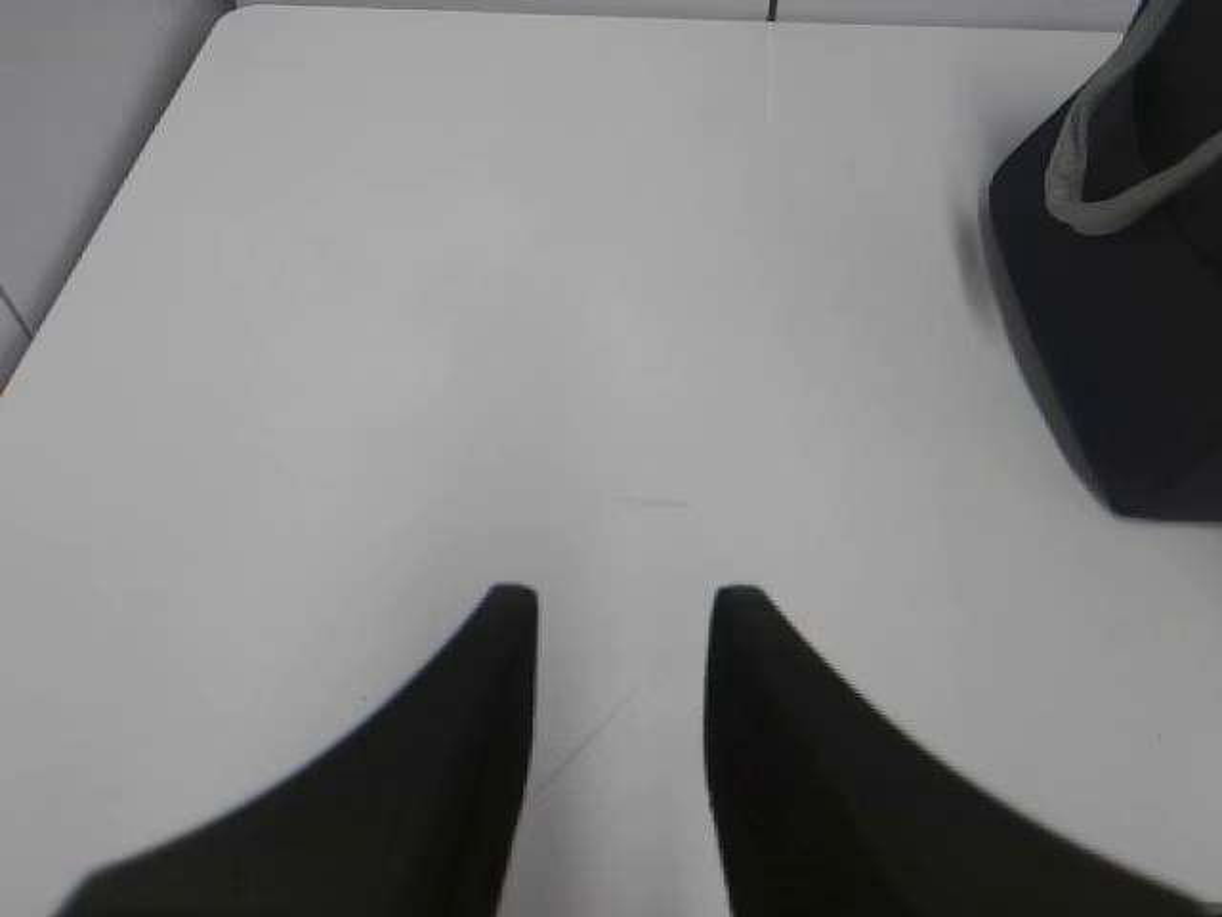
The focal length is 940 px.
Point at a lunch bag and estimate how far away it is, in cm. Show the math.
Position in the image: (1129, 323)
Endpoints: (1104, 63), (1104, 503)
Span in pixels = 503 - 63 = 440 px
Actual span ~ 20.8 cm
Distance from the camera = focal length * actual span / span in pixels = 940 * 20.8 / 440 = 44.4 cm
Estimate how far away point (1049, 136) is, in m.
0.492
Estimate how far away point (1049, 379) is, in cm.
46.8
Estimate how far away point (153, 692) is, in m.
0.376
